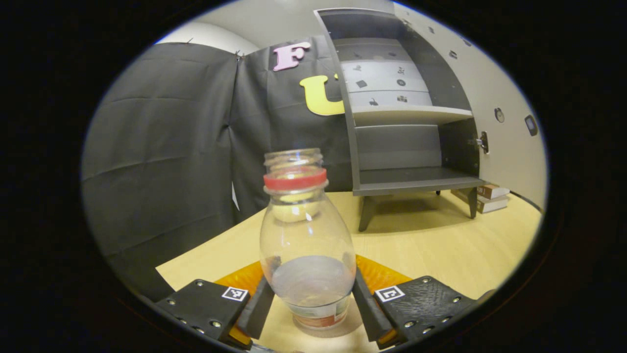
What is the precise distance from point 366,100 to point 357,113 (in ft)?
1.008

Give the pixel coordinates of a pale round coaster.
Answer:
(338, 328)

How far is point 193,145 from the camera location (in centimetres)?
63.8

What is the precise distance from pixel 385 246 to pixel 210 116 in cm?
107.8

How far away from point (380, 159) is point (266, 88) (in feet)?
2.735

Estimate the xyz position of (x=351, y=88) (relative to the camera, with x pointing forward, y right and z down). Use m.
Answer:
(0.552, 0.167, -0.442)

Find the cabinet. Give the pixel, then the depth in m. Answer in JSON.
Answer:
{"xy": [406, 142], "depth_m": 0.521}

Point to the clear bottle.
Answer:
[307,244]

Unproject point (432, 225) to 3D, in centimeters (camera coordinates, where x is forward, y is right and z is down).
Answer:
(33.3, 34.5, 15.6)

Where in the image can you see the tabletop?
(441,244)

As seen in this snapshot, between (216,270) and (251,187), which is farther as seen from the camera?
(251,187)

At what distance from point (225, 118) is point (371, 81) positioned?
869 mm

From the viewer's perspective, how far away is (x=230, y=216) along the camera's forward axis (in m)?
0.820

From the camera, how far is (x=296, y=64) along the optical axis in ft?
2.494

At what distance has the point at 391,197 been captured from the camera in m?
0.610

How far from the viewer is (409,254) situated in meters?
0.254

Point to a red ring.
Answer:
(295,182)

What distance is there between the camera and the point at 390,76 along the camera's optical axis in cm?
48.8

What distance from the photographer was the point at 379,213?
19.39 inches

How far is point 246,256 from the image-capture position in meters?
0.317

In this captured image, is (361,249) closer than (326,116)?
Yes

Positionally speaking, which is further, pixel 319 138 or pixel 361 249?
pixel 319 138

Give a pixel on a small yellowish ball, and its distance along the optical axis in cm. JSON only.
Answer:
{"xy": [293, 210], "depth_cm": 7.8}
